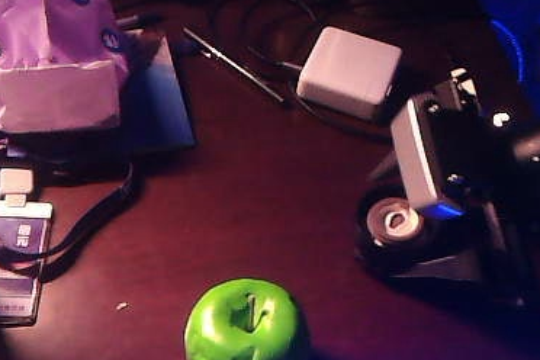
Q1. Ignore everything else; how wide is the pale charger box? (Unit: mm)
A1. 79 millimetres.

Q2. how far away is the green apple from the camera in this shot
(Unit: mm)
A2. 395 millimetres.

